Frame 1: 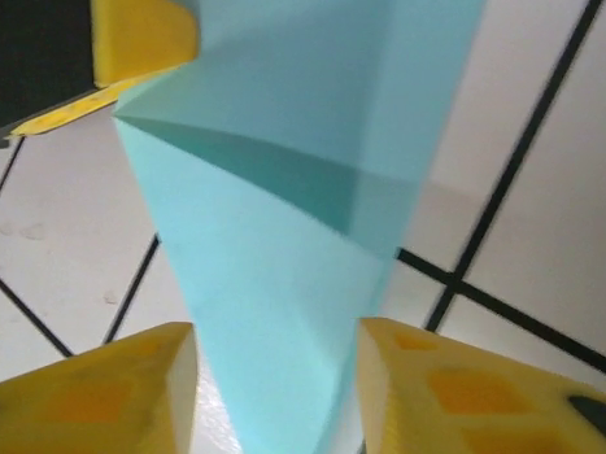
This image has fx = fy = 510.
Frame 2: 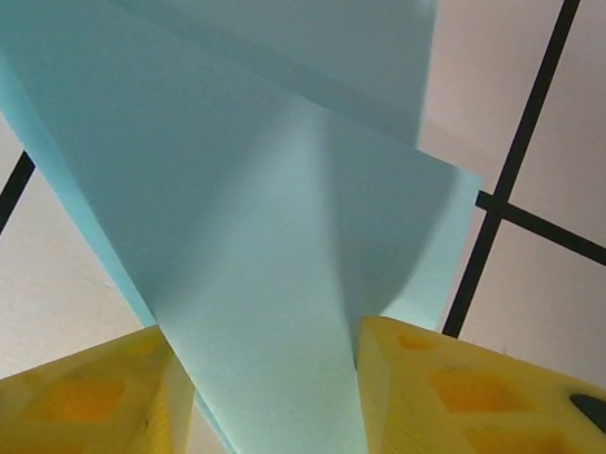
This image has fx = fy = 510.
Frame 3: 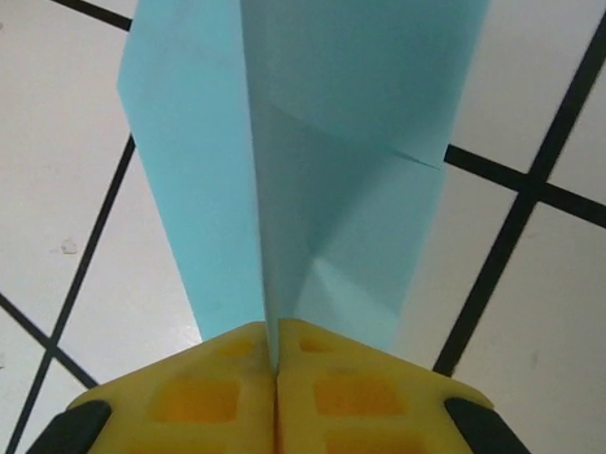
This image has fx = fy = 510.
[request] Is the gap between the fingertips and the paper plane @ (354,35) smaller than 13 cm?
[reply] Yes.
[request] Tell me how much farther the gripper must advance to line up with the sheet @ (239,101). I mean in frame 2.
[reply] The sheet @ (239,101) is 3.7 cm ahead.
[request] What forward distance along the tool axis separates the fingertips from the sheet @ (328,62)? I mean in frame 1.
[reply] About 10.1 cm.
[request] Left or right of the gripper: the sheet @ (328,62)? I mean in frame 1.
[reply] I'm going with right.
